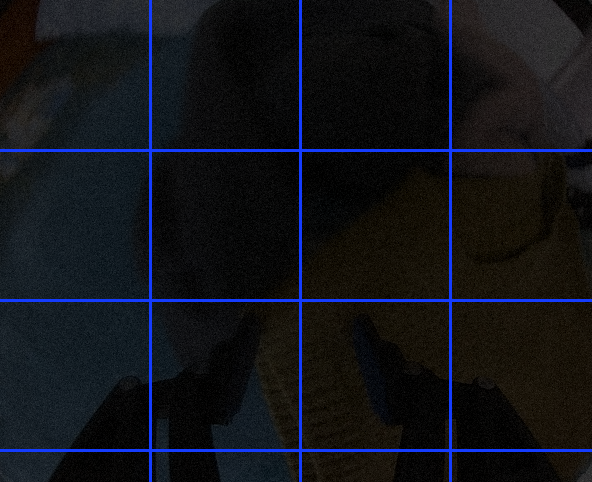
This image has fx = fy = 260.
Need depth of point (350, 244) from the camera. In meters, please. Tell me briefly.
It's 0.11 meters away.
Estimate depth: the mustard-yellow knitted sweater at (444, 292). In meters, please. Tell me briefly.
0.12 meters, roughly.
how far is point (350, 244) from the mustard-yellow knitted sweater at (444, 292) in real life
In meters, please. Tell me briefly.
I get 0.06 meters.
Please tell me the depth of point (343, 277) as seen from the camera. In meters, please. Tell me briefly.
Looks like 0.11 meters.
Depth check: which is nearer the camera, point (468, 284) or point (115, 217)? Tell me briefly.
The nearer one is point (468, 284).
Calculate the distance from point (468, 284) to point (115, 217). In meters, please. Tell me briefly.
It's about 0.23 meters.
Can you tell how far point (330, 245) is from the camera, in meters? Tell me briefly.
Roughly 0.11 meters from the viewpoint.
